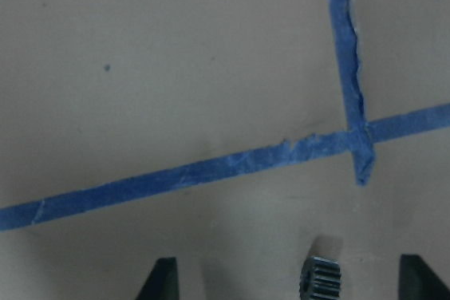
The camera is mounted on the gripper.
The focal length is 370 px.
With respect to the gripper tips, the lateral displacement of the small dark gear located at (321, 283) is 15 mm right.
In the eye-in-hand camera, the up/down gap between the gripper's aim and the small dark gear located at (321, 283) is 8 mm down.
